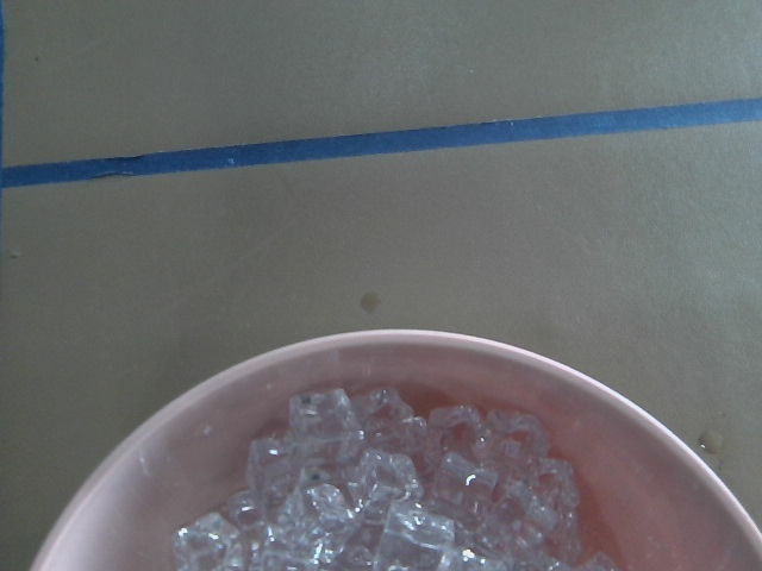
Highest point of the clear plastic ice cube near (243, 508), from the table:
4.4 centimetres
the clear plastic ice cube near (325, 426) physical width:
2.1 centimetres
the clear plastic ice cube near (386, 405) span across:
1.7 centimetres
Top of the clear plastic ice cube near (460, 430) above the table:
4.2 centimetres
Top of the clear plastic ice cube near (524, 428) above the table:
4.8 centimetres
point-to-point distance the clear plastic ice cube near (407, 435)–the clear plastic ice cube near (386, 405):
1.3 centimetres
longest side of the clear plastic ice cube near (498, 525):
2.5 centimetres
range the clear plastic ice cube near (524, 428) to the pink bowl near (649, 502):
4.3 centimetres
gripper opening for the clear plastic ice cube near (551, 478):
1.6 centimetres
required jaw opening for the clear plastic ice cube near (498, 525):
1.2 centimetres
